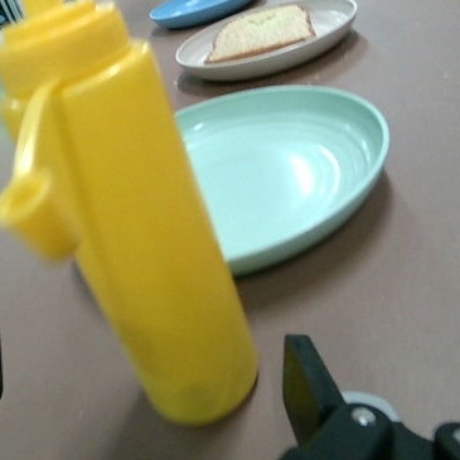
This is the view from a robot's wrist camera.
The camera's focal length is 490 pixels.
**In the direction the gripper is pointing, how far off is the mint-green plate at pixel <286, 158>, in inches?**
6in

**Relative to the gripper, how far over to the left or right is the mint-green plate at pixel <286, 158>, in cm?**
right 8cm

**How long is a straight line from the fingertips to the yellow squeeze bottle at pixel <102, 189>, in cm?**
7cm

